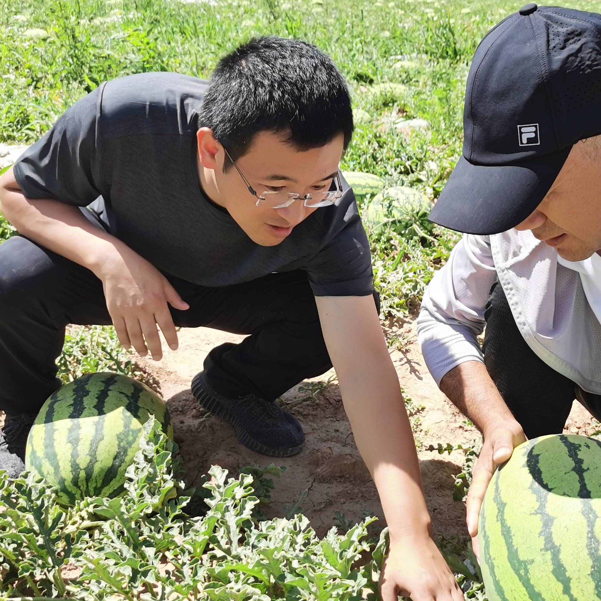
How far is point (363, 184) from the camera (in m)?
4.457
